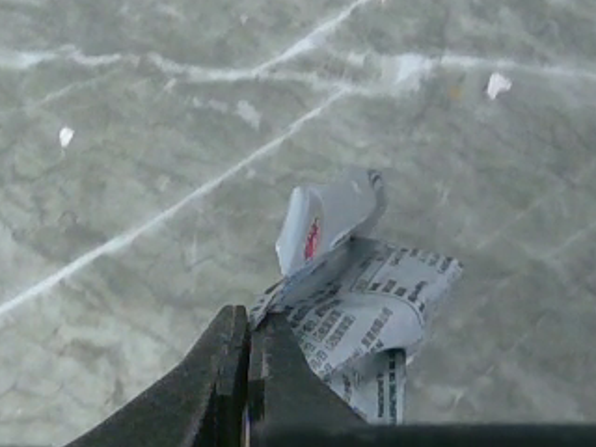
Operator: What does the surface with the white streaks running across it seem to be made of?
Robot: Marble or similar stone
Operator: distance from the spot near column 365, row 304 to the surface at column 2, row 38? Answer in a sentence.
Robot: Taking depth into account, the spot near column 365, row 304 and the surface at column 2, row 38 are 12.8 centimeters apart.
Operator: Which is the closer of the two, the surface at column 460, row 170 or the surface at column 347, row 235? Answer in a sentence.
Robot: Depth-wise, of the surface at column 460, row 170 and the surface at column 347, row 235, the nearer is the surface at column 347, row 235.
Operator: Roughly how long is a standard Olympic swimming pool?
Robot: 50 metres
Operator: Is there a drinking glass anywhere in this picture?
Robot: No, there is no drinking glass in view.
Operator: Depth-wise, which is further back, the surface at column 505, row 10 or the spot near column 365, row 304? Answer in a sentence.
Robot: For the surface at column 505, row 10 versus the spot near column 365, row 304, the deeper object is the surface at column 505, row 10.
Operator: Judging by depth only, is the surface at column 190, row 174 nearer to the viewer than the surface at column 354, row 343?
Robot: no
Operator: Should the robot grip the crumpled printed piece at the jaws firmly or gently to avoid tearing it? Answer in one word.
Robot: Gently
